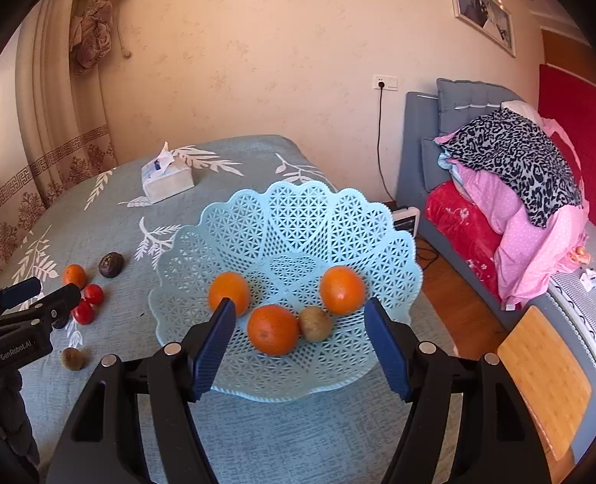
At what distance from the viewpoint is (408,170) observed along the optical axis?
138.4 cm

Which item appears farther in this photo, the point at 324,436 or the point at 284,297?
the point at 284,297

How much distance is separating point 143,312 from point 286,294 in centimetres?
15.4

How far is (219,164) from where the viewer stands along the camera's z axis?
482mm

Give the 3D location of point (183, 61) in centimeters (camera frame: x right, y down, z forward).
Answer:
(-54.9, -86.6, 78.9)

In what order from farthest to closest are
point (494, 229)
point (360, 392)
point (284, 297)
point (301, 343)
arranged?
point (494, 229) → point (284, 297) → point (301, 343) → point (360, 392)

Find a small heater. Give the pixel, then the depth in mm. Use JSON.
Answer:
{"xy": [406, 217], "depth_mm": 1276}

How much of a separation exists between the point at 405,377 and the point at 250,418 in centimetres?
12.5

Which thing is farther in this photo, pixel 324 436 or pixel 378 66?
pixel 378 66

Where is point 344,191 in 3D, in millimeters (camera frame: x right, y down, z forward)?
(48, -52, 237)

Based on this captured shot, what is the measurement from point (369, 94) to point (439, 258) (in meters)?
1.067

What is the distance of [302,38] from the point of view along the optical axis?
86.9 centimetres

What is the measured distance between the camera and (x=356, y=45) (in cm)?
93.1

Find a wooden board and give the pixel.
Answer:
[546, 378]

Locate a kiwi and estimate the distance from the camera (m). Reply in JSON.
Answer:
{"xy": [315, 323], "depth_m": 0.164}

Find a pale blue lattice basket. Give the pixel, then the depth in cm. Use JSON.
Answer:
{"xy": [289, 198], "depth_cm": 26.3}

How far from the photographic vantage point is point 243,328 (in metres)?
0.192

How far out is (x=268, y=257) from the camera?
25.6 centimetres

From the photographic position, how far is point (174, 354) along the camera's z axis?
0.066m

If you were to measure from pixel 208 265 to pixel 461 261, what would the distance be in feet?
4.349

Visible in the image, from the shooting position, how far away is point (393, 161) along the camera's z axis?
144.0 cm
